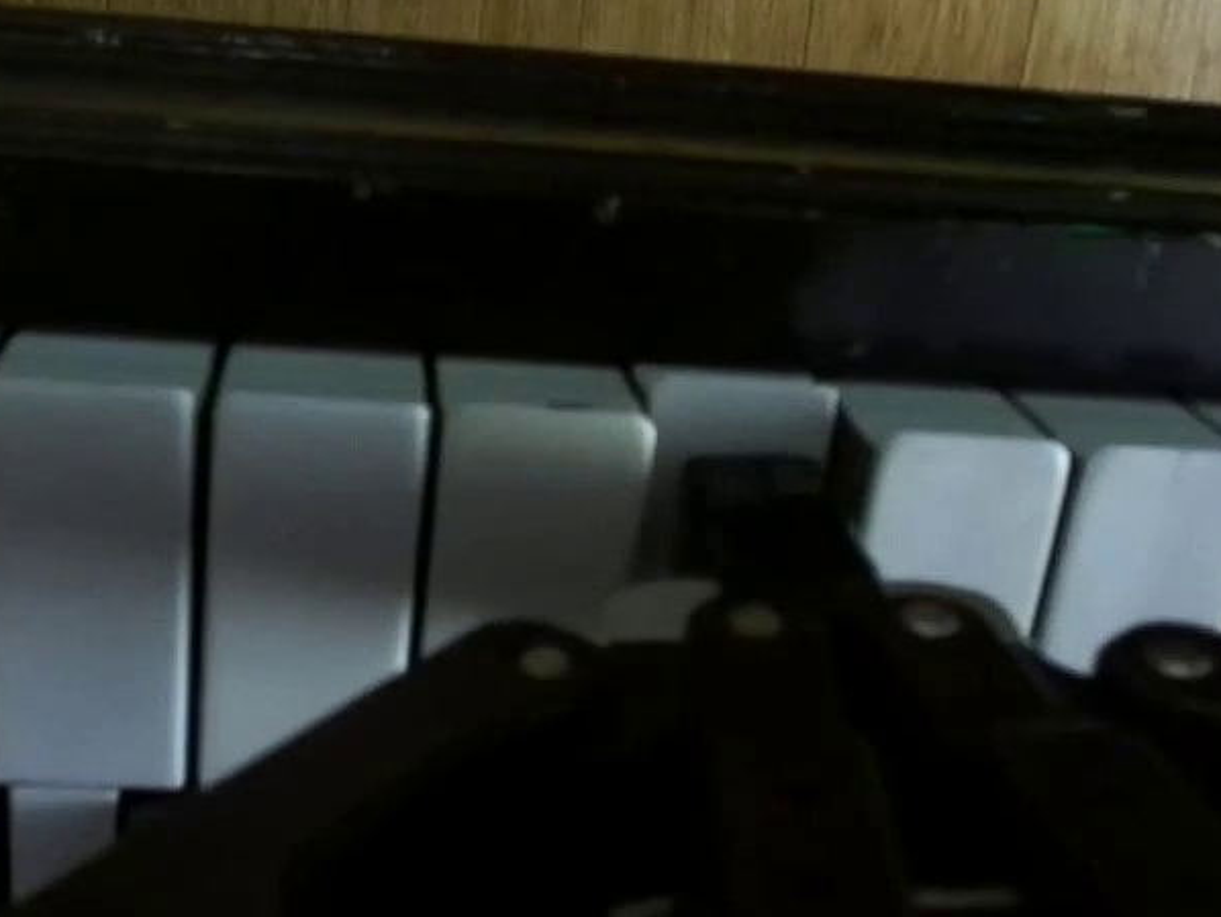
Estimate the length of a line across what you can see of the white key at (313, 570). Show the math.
Real size ≈ 2.2 cm
Opposite edges: (208, 562), (415, 578)
Size in the image = √((415 − 208)² + (578 − 562)²) = 208 px
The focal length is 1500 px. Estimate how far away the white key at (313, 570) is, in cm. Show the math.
Depth = focal length × real size / size in the image = 1500 × 2.2 / 208 = 15.9 cm
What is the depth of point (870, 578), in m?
0.140
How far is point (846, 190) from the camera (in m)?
0.169
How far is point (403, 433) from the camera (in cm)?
15.1
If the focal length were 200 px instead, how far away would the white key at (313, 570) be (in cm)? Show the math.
Depth = focal length × real size / size in the image = 200 × 2.2 / 208 = 2.1 cm
